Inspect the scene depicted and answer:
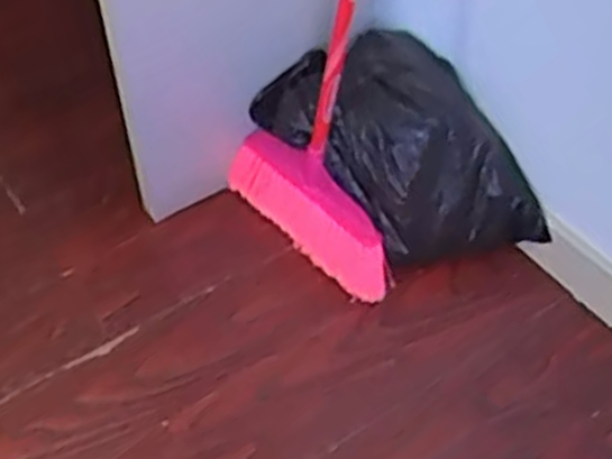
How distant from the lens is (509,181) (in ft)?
3.937

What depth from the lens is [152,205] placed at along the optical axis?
1342mm

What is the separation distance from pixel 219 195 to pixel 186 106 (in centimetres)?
14.9

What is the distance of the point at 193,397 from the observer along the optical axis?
115.5 centimetres

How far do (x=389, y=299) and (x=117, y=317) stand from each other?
1.220 ft

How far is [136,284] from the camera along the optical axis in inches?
48.45

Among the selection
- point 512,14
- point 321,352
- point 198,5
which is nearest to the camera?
point 512,14

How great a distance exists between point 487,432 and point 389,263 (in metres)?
0.255

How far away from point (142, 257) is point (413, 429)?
45.0 cm

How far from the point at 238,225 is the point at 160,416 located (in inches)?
13.47

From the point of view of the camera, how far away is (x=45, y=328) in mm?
1187

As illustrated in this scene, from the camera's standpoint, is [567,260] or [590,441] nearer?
[590,441]

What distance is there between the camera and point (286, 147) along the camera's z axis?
4.032 feet

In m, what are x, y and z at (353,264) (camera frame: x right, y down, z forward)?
(0.063, 0.046, 1.184)

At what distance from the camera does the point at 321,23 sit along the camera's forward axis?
46.37 inches

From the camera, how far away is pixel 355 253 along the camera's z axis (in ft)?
3.882

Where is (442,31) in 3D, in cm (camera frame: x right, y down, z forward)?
(19.6, -28.3, 127.7)

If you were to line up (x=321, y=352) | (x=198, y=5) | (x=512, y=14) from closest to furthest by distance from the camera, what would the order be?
1. (x=512, y=14)
2. (x=321, y=352)
3. (x=198, y=5)

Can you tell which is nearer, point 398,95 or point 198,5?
point 398,95

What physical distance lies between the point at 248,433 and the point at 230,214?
0.383m

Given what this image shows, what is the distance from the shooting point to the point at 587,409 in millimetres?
1137

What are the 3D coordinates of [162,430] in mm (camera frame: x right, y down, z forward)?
(-174, 243, 1074)
